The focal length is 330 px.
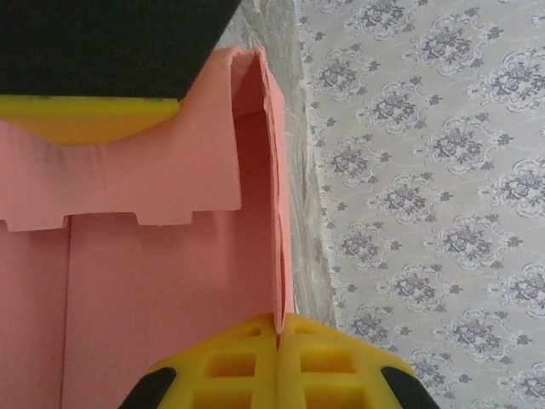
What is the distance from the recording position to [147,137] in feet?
0.270

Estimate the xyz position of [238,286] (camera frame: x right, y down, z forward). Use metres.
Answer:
(-0.012, 0.029, 0.116)

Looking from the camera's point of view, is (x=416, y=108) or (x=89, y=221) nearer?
(x=89, y=221)

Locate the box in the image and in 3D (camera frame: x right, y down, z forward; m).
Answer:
[154,282], at (-0.045, 0.029, 0.125)

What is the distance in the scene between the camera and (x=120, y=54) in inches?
2.35

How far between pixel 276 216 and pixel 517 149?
396 millimetres

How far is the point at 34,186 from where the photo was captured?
0.306 feet

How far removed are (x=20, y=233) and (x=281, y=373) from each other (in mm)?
117

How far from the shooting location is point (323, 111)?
0.454 metres

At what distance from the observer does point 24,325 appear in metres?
0.124

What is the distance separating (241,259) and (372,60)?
389mm

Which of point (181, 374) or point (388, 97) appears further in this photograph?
point (388, 97)

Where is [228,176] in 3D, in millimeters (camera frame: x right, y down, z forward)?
(-11, -7, 78)

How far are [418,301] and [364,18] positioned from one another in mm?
368

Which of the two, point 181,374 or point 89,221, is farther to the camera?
point 89,221

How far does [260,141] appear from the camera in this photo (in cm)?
10.9

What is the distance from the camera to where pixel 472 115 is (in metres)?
0.380

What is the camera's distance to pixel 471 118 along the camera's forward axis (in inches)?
14.97
